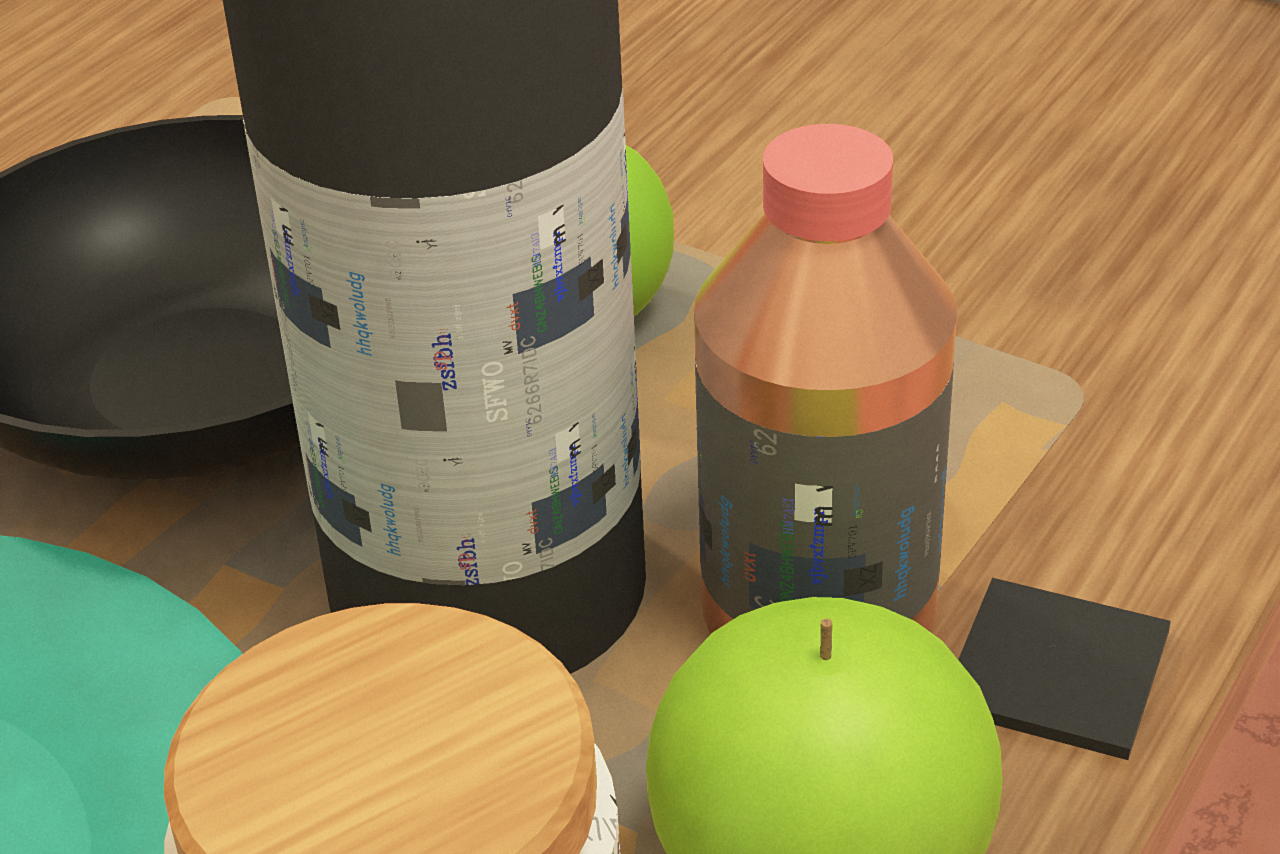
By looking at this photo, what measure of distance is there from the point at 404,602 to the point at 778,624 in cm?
11.4

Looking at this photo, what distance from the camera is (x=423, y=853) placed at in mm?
345

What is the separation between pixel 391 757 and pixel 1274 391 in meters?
0.381

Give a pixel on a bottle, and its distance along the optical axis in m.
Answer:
(823,393), 0.506 m

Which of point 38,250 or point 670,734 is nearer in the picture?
point 670,734

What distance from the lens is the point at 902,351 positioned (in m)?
0.509

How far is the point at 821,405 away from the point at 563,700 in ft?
0.518

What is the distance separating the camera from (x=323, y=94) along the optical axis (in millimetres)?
460

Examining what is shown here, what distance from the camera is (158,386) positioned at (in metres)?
0.671

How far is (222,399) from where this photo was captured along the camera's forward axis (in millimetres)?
665

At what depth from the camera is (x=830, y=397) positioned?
1.663 ft

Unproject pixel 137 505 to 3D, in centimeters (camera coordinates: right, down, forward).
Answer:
(-14.6, 2.3, 63.4)

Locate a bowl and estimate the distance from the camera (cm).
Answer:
(140, 306), 70.3 cm

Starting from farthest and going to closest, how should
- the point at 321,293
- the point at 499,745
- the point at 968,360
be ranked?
the point at 968,360
the point at 321,293
the point at 499,745

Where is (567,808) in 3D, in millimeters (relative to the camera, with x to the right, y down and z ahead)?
(-12, 62, 353)

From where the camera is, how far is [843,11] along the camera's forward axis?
84.8 cm

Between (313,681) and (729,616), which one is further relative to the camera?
(729,616)

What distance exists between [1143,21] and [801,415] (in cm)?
38.8

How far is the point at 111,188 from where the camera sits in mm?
712
